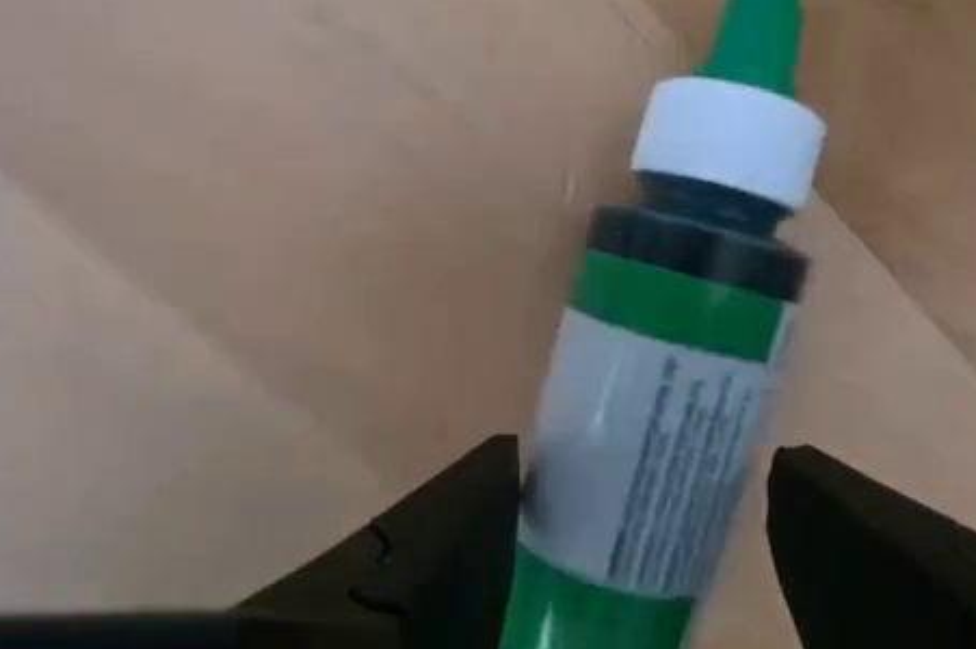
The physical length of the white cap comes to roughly 25 mm.
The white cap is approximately 14 mm in width.
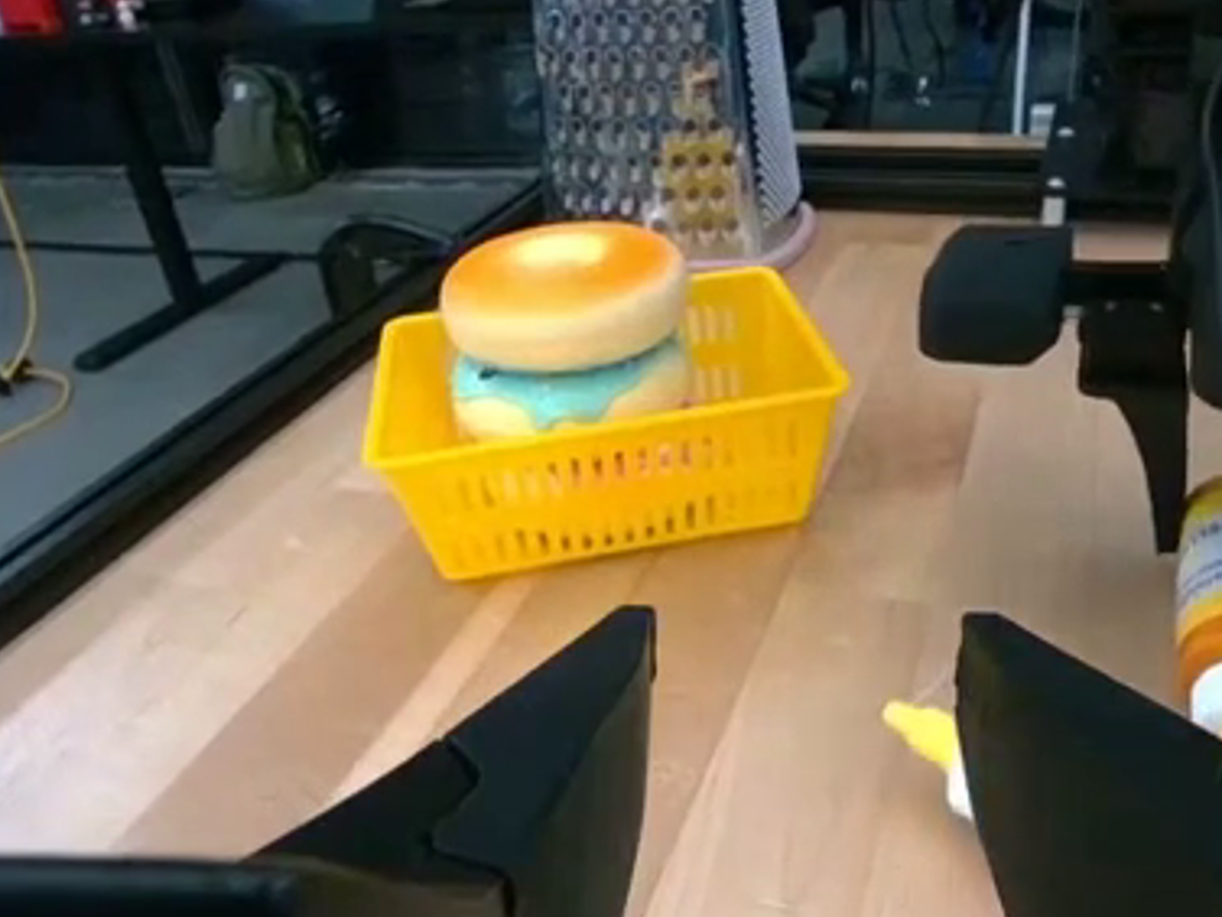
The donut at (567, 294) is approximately 78 mm in width.
